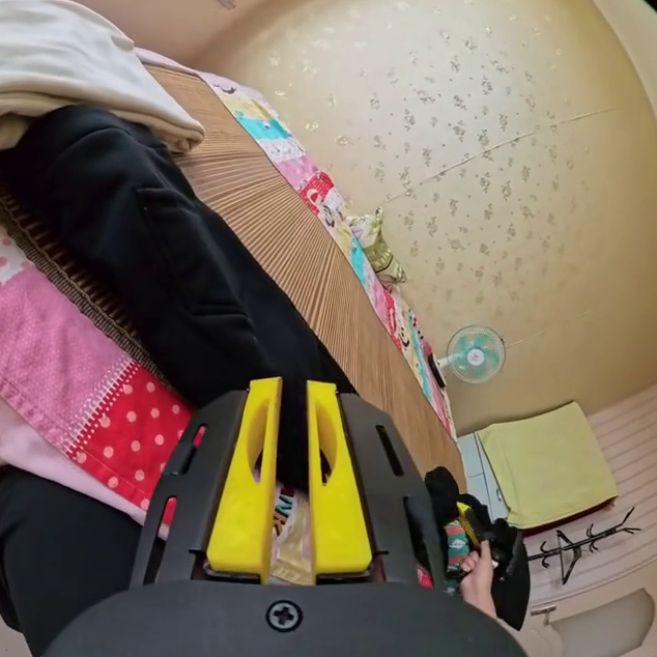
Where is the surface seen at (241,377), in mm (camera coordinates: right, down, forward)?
(-94, 52, 303)

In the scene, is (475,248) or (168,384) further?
(475,248)

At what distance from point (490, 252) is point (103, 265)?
264.4 cm

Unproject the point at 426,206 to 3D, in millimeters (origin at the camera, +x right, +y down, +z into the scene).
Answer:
(762, -962, 2156)

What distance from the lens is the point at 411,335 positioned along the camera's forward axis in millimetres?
2220

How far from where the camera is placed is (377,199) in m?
2.161

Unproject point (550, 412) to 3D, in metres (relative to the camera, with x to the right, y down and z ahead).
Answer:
(2.765, 0.878, 2.914)

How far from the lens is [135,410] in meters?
0.240

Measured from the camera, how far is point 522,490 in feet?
7.802

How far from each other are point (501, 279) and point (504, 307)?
28.4cm

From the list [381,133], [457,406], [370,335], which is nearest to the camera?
[370,335]

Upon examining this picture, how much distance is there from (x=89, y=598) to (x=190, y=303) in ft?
0.972

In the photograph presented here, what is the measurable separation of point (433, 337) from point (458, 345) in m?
0.350

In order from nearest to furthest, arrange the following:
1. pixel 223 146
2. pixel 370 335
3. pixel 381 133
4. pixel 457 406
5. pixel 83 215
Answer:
pixel 83 215 → pixel 223 146 → pixel 370 335 → pixel 381 133 → pixel 457 406

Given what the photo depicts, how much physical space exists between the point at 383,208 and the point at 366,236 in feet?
1.419

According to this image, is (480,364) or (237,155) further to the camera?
(480,364)

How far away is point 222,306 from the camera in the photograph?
0.303 m

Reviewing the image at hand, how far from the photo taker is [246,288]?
40.4 cm

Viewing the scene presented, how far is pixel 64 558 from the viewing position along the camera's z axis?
12.3 centimetres

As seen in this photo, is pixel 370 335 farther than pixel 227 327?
Yes

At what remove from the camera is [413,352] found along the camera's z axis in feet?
6.364

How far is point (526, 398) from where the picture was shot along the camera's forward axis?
294.8cm

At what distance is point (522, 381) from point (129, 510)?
358.1 cm
